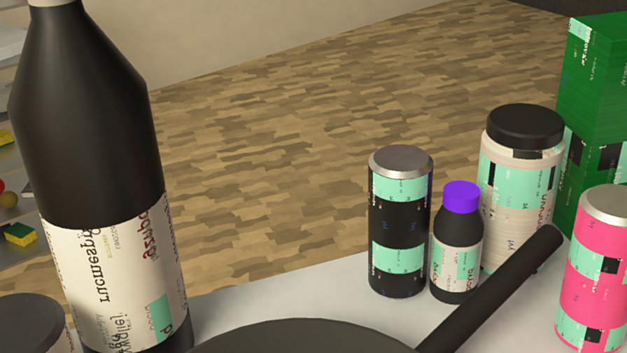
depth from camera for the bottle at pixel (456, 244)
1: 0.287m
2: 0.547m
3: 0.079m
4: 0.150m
2
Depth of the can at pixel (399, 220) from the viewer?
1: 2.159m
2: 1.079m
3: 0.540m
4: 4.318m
3
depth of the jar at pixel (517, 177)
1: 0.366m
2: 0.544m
2
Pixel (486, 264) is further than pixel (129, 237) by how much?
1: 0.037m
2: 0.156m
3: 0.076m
2
